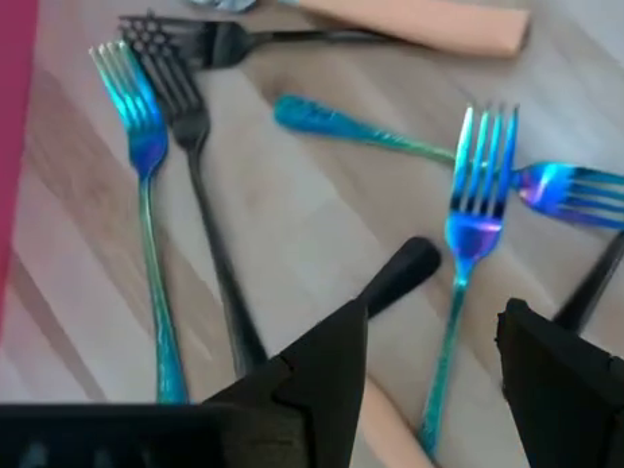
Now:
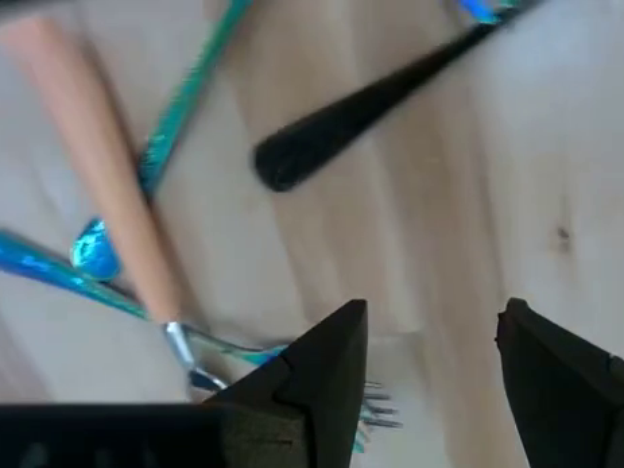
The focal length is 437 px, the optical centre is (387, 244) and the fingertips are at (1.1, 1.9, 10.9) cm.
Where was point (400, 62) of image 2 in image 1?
[576, 282]
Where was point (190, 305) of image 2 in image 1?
out of view
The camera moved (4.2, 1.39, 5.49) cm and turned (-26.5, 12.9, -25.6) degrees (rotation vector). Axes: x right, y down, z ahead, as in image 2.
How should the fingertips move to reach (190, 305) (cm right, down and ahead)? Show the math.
In image 1: out of view, so can't triangulate
Depth: about 18.0 cm
Right of the camera = (x - centre x) * depth / focal length = (190 - 387) * 18.0 / 437 = -8.1 cm
Down from the camera = (y - centre y) * depth / focal length = (305 - 244) * 18.0 / 437 = 2.5 cm
Offset = (right, down, depth) - fingertips = (-8.1, 2.5, 18.0) - (1.1, 1.9, 10.9) = (-9.2, 0.6, 7.1) cm
Between the fingers? no
